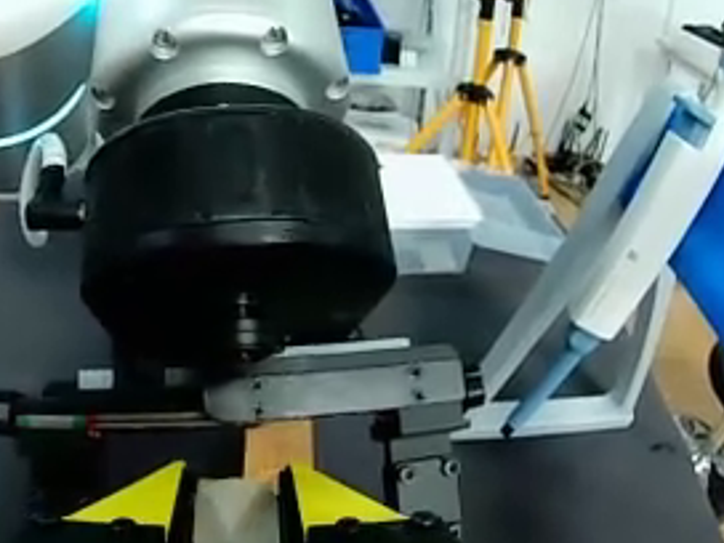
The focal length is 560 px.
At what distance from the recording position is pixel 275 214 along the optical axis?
0.309 feet

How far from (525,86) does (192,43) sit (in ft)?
6.555

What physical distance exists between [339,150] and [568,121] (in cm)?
267.8

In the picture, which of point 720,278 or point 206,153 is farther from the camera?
point 720,278

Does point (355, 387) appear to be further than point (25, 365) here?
No

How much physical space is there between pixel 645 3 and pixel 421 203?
2.425 meters

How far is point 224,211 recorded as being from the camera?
0.092m

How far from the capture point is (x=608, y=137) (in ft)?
8.568

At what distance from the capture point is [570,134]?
250.3cm

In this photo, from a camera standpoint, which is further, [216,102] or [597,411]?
[597,411]

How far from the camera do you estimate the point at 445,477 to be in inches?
6.28

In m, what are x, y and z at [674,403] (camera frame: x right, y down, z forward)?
(0.972, 0.388, 1.489)

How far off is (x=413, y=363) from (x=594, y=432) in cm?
33.1

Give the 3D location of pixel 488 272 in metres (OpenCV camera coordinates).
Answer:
(0.130, 0.001, 0.564)

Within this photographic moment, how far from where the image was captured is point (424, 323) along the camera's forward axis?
19.54 inches

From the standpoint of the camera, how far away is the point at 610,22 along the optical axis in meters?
2.238

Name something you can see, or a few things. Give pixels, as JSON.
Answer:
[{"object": "stopper", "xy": [238, 539]}]

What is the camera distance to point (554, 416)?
41.0 cm
